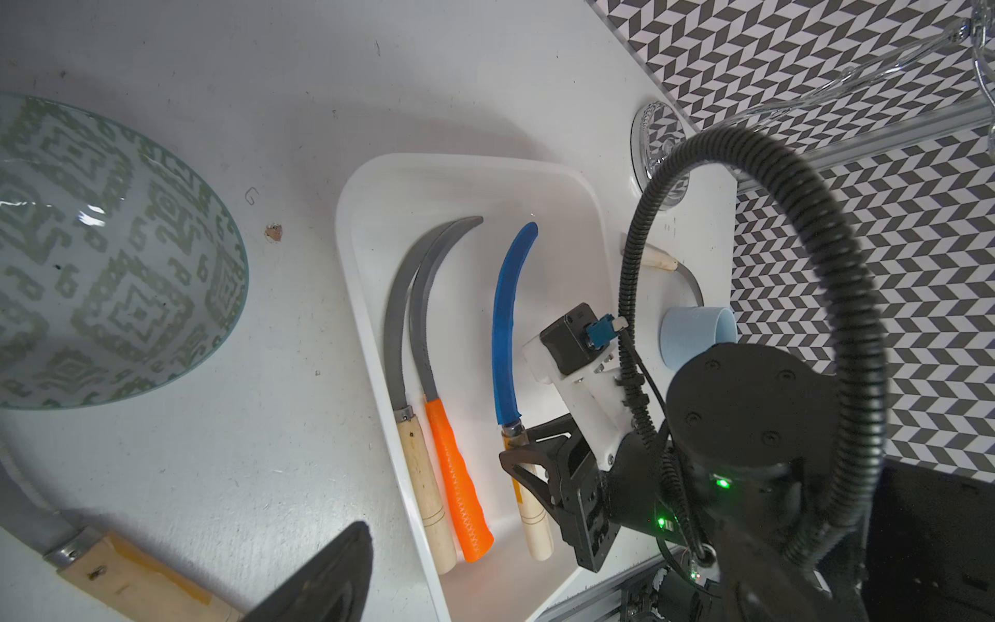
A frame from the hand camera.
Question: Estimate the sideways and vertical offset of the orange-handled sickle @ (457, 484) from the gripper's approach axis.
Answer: 59 millimetres left and 175 millimetres down

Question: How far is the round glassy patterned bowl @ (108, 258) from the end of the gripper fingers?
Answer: 251 millimetres

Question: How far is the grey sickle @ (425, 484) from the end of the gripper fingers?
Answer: 225 millimetres

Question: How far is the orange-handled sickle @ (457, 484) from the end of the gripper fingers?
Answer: 245 millimetres

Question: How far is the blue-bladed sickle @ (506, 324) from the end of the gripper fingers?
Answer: 204 millimetres

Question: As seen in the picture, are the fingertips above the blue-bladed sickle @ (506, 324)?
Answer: no

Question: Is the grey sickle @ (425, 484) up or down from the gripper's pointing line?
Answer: down

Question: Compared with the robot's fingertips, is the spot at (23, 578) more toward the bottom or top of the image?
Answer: bottom

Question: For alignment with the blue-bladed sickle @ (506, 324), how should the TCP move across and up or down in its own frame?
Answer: 13 millimetres left and 40 millimetres down

